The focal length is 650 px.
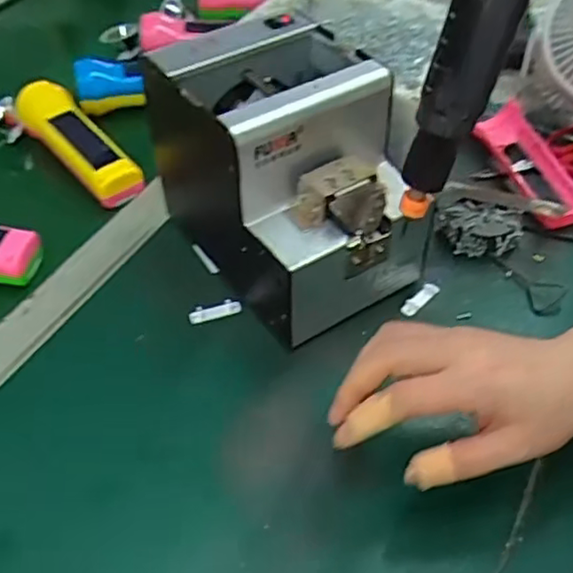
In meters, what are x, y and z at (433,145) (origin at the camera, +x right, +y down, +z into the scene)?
(0.078, -0.074, 0.353)

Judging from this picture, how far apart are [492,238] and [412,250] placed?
0.08 meters

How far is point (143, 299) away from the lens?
1.626ft

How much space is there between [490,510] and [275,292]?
0.21 m

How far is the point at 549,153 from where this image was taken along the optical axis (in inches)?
22.87

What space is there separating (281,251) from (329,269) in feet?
0.11

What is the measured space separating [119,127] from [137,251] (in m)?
0.19

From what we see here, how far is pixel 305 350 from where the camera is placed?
45.9 centimetres

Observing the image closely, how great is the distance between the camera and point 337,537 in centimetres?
36.3

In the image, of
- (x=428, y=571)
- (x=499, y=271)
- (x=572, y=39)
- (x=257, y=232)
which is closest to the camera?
(x=428, y=571)

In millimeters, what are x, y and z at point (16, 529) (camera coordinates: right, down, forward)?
(-159, 143, 372)

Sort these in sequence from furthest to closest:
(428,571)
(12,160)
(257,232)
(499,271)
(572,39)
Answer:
1. (12,160)
2. (572,39)
3. (499,271)
4. (257,232)
5. (428,571)

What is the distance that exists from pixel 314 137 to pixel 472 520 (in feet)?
0.83

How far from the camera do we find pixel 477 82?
1.098 feet

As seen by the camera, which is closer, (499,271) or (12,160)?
(499,271)

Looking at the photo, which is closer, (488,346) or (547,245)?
(488,346)

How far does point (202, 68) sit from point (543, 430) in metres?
0.30

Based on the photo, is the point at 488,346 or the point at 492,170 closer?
the point at 488,346

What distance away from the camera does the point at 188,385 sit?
44.4 cm

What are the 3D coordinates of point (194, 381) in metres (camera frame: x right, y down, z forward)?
(-0.064, 0.066, 0.446)

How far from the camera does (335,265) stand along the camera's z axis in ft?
1.39

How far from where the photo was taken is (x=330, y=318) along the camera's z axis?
18.11 inches

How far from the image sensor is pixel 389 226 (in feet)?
1.44
